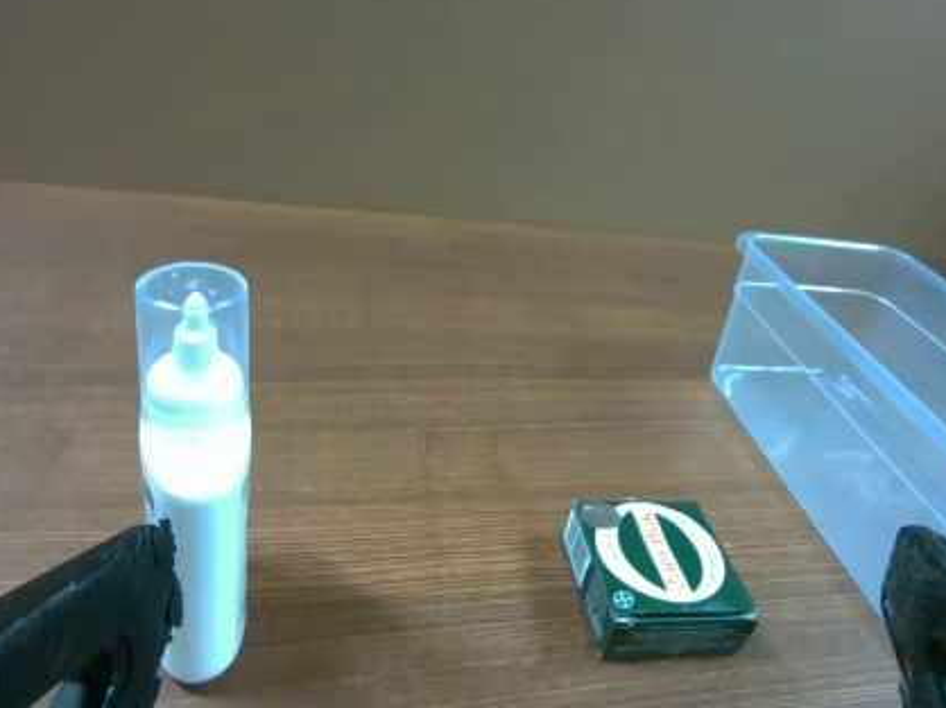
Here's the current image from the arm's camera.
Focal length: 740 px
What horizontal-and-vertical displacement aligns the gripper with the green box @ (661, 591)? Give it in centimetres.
5.0 cm right / 15.7 cm down.
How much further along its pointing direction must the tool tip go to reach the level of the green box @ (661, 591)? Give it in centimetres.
13.8 cm.
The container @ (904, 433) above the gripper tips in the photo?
Yes.
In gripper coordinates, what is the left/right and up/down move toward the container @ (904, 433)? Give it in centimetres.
16.4 cm right / 12.3 cm down.
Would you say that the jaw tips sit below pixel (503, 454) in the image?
Yes.
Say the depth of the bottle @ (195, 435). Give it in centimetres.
19.9 cm.
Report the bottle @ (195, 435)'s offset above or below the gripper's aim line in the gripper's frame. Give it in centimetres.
4.8 cm down.
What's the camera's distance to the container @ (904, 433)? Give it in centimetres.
32.5 cm.
